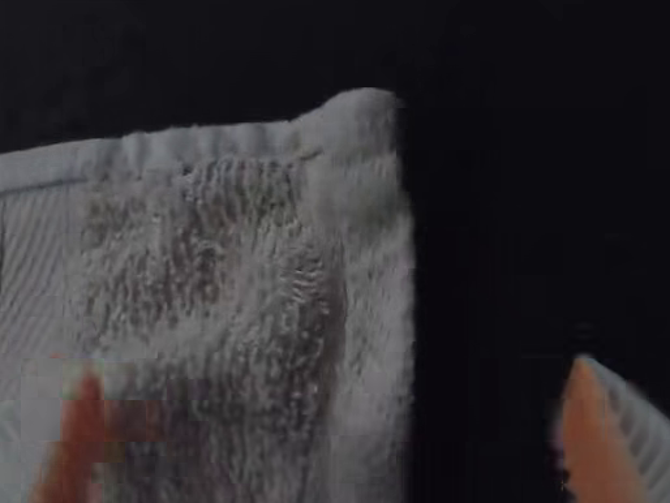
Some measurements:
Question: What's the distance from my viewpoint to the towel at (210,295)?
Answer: 12.7 cm

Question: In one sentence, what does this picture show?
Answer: A pale grey towel with a hemmed corner lies against a very dark background, with the orange-tipped fingers of a gripper at the bottom left and bottom right.

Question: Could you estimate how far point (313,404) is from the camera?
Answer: 12.0 cm

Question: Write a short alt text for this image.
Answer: Gripper fingers near a towel corner

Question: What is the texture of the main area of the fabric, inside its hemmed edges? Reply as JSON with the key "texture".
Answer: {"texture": "looped terry pile"}

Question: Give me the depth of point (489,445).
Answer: 11.9 cm

